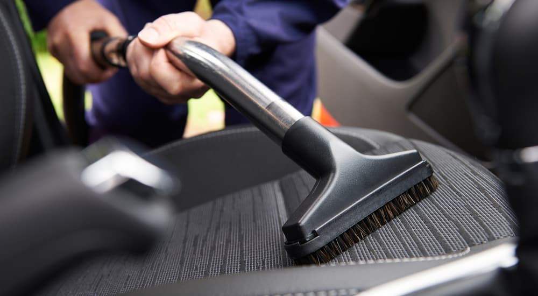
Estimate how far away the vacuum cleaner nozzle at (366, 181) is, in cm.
40.2
